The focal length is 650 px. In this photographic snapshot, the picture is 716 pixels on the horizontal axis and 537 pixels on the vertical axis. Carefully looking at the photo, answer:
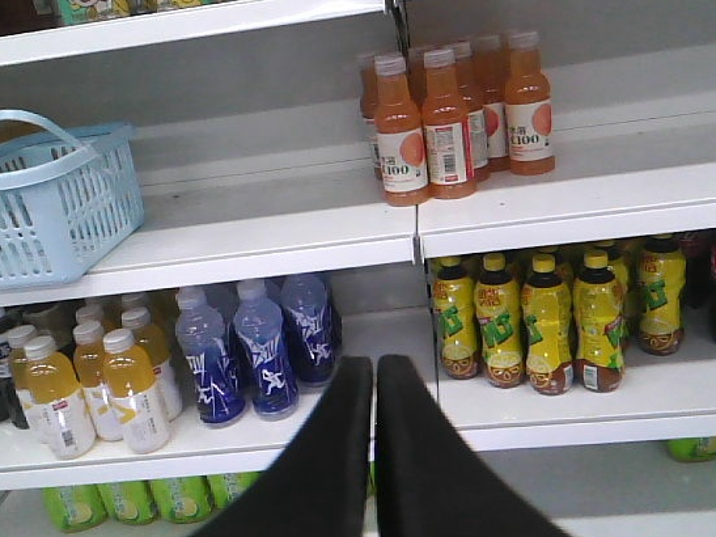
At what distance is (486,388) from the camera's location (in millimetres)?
977

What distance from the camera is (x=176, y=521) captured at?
1190 millimetres

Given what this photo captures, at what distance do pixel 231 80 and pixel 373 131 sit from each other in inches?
11.17

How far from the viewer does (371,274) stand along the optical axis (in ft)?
3.977

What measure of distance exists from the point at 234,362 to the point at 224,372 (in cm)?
2.3

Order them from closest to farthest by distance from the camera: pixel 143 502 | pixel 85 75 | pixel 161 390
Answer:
pixel 161 390 → pixel 85 75 → pixel 143 502

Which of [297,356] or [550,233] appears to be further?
[297,356]

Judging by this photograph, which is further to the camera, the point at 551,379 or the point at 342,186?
the point at 342,186

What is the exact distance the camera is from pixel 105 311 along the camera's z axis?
3.402 feet

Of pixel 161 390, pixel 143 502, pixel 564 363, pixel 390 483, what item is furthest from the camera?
pixel 143 502

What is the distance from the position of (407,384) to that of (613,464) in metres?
1.165

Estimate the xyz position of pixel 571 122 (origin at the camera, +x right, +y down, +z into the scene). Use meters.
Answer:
(0.352, -0.241, 1.056)

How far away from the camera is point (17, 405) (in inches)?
42.06

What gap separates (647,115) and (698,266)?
0.253m

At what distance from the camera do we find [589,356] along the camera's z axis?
905 millimetres

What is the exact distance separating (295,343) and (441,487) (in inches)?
38.03

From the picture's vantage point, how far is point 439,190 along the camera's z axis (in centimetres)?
88.7

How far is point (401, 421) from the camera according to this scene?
0.092 meters

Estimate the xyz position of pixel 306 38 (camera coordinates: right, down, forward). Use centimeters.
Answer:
(-8.3, -37.3, 104.0)

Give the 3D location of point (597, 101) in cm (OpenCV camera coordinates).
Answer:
(38.8, -27.1, 103.6)

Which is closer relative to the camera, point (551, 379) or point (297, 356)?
point (551, 379)

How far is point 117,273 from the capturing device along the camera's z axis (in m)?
0.840

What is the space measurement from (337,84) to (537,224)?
465 millimetres
